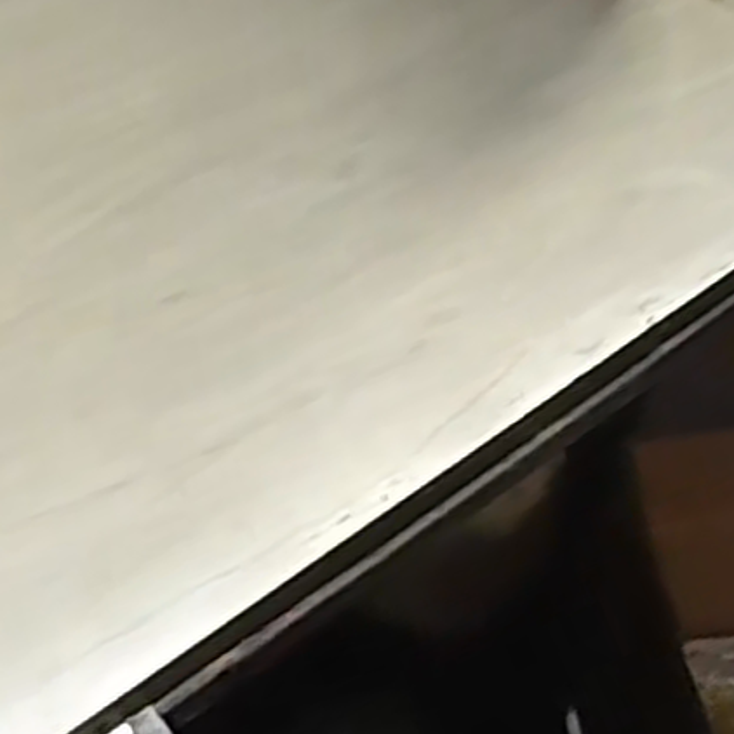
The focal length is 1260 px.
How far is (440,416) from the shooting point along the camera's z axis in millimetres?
472

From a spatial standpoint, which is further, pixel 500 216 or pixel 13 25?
pixel 13 25

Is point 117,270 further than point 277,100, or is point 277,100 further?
point 277,100

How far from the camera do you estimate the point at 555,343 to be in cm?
50.0

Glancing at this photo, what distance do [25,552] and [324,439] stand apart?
0.378 feet

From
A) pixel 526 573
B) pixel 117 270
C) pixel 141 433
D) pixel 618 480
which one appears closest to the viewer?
pixel 141 433

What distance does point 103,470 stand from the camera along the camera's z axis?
1.457 feet

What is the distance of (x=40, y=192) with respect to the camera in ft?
1.750

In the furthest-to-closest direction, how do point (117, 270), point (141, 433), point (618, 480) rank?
point (618, 480) > point (117, 270) > point (141, 433)

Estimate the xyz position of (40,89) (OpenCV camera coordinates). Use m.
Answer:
(-0.148, -0.125, 0.581)

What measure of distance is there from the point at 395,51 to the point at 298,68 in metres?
0.049

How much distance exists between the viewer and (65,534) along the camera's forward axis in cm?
42.6

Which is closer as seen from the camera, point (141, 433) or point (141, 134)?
point (141, 433)

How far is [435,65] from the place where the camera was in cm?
60.2

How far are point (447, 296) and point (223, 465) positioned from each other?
124 mm

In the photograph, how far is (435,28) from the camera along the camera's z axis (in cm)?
61.6

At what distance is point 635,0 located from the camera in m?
0.636

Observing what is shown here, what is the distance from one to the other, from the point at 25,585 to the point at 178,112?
242mm

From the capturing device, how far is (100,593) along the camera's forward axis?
413 mm

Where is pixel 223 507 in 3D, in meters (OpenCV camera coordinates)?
(-0.050, 0.049, 0.436)

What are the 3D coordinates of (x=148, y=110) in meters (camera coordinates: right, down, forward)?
(-0.097, -0.113, 0.569)

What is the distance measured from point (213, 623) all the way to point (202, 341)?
0.405ft

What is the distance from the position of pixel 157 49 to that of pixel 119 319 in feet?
0.533
